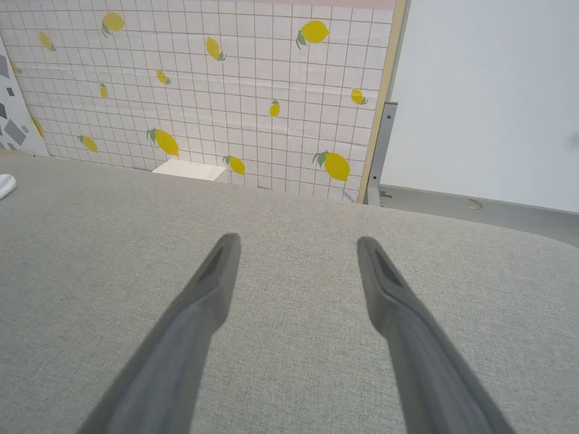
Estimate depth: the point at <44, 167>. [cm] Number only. 51
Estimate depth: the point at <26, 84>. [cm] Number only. 102
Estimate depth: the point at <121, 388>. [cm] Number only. 6
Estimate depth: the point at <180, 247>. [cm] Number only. 33
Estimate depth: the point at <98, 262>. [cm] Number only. 31
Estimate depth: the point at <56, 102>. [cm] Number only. 104
